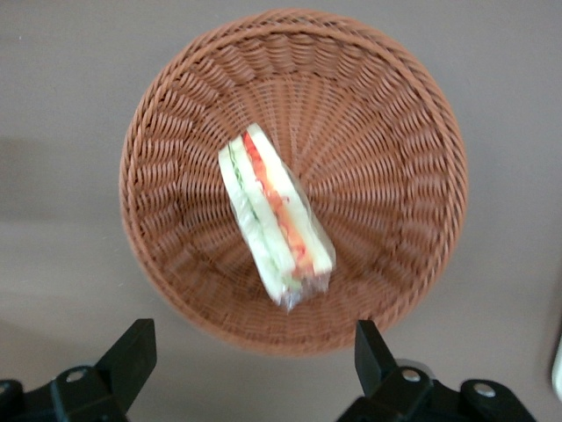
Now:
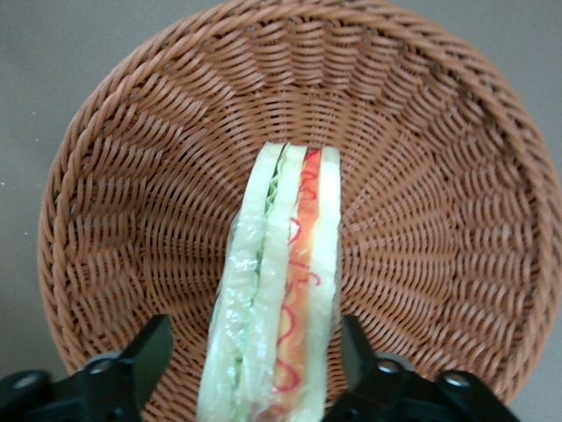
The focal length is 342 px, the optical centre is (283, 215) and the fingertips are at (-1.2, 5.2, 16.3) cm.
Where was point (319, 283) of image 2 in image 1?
[289, 200]
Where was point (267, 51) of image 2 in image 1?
[209, 75]
